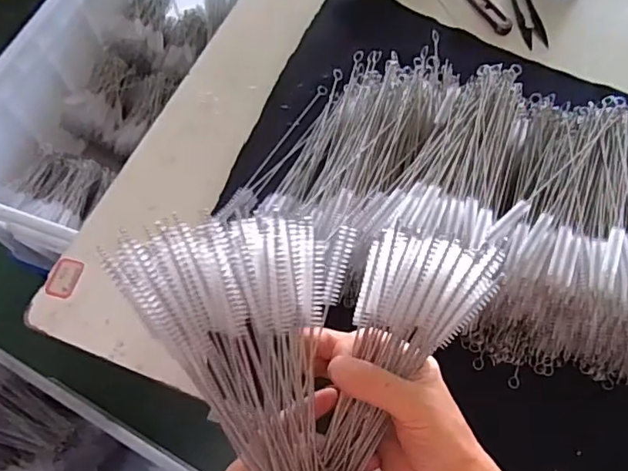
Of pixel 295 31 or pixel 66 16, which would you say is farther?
pixel 66 16

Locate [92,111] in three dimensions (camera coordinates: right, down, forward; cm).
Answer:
(-37.1, -20.3, 100.1)

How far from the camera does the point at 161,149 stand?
577 mm

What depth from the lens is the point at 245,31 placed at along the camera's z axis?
2.122 feet

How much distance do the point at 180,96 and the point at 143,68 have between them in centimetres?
50.1

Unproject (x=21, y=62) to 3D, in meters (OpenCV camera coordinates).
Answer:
(-0.452, -0.262, 0.940)

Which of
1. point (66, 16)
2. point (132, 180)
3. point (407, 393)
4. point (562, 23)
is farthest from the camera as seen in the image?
point (66, 16)

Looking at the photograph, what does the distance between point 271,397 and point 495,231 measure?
211mm

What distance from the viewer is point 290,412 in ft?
1.04

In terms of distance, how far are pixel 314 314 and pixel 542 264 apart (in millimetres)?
191

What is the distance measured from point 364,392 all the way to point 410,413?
2.9cm

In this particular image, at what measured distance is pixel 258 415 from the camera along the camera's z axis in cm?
31.2

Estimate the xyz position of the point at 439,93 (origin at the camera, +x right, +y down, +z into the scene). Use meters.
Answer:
(0.118, -0.128, 0.512)

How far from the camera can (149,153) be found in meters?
0.58

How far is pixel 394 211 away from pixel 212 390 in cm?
19.2

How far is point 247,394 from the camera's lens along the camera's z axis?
1.019 feet

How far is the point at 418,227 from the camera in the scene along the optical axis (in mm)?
398

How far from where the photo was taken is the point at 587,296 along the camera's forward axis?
0.37 metres

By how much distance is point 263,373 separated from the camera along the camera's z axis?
1.033ft

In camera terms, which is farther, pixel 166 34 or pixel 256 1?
pixel 166 34

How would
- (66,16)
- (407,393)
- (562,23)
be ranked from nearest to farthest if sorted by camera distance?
1. (407,393)
2. (562,23)
3. (66,16)

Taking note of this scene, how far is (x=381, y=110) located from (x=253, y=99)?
0.15 meters
